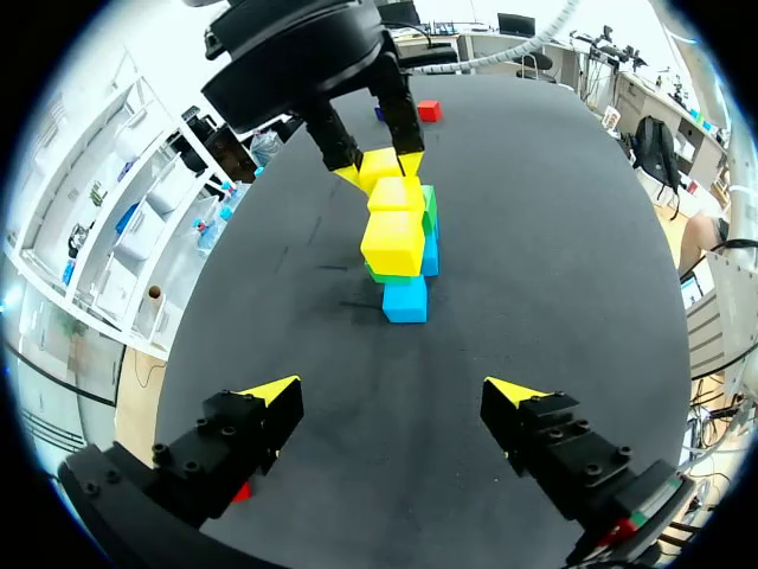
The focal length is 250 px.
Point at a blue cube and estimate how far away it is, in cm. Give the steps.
Pixel: (404, 305)
Edges: (384, 299), (426, 299)
Apparent span = 426 - 384 = 42 px
True span ≈ 3.2 cm
Distance = focal length × true span / apparent span = 250 × 3.2 / 42 = 19.0 cm
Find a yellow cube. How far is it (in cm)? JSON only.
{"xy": [393, 237], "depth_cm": 14.1}
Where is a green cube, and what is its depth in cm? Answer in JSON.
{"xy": [432, 216], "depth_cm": 20.0}
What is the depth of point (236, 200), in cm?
110.4
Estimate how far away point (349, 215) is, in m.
0.284
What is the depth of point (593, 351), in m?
0.155
